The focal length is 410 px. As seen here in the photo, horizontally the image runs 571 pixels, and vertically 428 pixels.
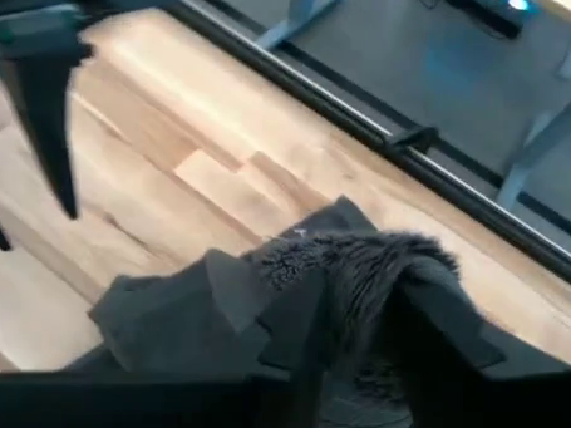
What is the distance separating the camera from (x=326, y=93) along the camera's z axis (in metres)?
0.54

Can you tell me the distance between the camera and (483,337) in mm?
64

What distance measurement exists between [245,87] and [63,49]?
0.38m

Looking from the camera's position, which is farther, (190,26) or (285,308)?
(190,26)

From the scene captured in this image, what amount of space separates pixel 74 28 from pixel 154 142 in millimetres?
310

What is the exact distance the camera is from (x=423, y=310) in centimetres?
7.6

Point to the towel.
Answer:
[348, 261]

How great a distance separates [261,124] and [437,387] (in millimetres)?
460

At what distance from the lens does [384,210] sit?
46.9 centimetres

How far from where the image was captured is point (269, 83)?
541 mm

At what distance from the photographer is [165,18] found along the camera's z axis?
0.57 meters

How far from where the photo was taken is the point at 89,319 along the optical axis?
0.37 m

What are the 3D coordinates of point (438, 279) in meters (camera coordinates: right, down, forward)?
(0.036, 0.015, 0.091)

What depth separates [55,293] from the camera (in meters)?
0.38

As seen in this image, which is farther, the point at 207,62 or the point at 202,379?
the point at 207,62

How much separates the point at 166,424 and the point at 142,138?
47.2cm

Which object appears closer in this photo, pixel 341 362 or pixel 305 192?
pixel 341 362

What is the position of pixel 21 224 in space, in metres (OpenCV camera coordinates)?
(-0.250, 0.010, 0.408)
